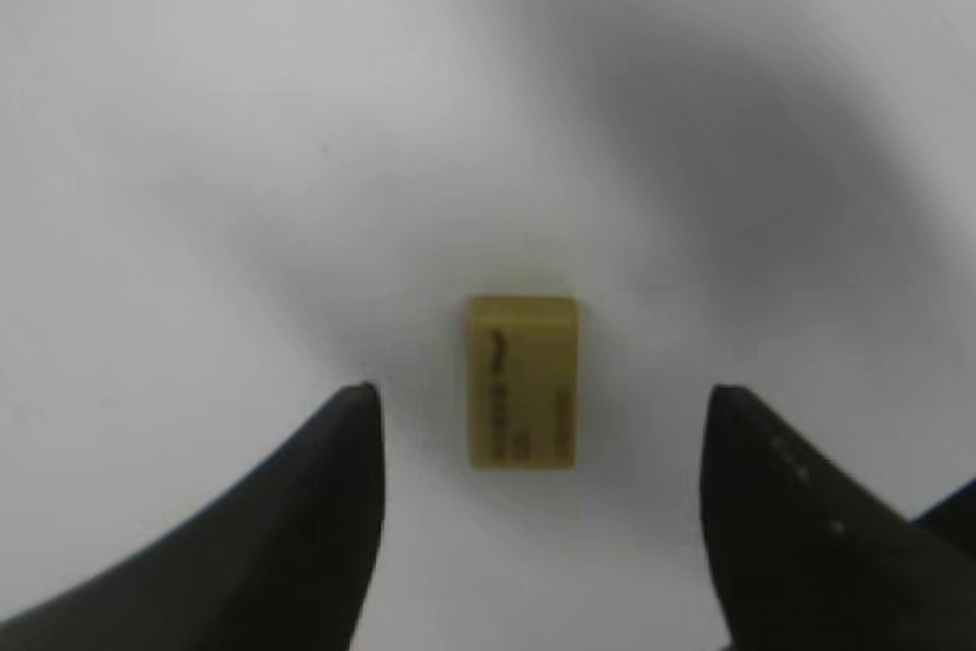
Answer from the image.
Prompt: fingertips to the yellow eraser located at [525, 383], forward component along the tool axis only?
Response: Along where the gripper points, the separation between its tips and the yellow eraser located at [525, 383] is 29 mm.

